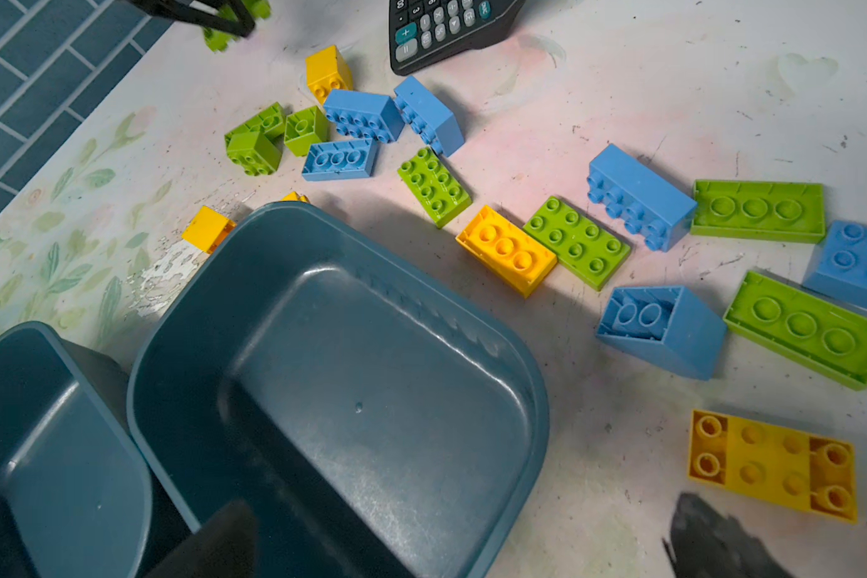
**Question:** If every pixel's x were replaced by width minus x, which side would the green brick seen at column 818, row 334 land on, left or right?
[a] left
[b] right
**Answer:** [a] left

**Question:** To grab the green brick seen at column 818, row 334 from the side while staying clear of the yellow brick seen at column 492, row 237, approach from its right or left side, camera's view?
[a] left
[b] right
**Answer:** [b] right

